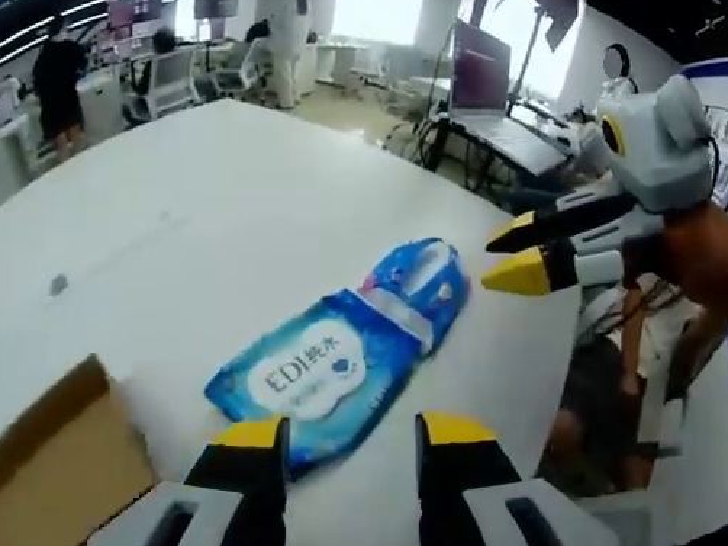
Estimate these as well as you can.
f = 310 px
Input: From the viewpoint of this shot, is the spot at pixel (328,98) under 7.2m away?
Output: yep
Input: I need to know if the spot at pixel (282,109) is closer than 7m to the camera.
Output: yep
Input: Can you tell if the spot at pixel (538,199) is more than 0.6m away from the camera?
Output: yep
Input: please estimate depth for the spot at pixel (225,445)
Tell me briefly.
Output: Estimated at 0.07m.
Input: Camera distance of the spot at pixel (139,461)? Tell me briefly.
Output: 0.13m.
